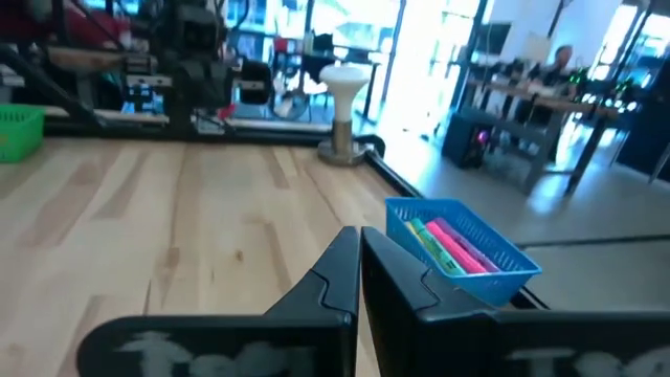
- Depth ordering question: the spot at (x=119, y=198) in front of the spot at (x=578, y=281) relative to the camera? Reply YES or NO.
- YES
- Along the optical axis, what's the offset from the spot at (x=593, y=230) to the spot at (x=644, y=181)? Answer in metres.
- About 1.37m
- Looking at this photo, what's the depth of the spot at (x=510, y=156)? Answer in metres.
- About 3.45m
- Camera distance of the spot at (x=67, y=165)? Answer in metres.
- About 0.50m
